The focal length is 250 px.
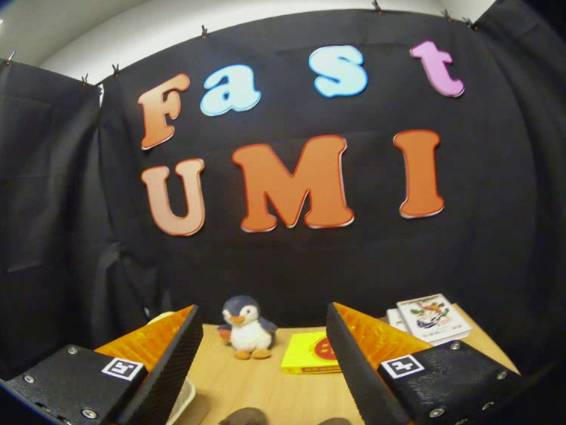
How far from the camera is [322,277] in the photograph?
76.9cm

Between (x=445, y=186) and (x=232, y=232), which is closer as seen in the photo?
(x=445, y=186)

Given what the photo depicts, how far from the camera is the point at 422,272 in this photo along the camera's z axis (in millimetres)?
687

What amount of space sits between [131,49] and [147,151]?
0.882 meters

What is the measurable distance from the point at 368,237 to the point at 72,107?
149.5cm

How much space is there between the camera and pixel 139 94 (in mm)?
882

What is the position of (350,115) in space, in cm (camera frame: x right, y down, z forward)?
(21.0, -33.3, 67.9)

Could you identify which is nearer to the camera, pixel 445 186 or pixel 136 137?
pixel 445 186

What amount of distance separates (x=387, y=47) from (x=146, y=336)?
0.993 meters

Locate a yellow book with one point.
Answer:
(311,353)

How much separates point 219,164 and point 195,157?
4.25 inches

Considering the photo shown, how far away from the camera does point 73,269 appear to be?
0.735 m

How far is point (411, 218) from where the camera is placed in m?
0.680

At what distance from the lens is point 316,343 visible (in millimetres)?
546

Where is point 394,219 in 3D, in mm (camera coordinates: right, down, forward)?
(336, 25, 692)

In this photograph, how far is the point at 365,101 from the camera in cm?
66.4

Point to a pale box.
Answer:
(184, 402)

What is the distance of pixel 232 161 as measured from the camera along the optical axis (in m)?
0.790
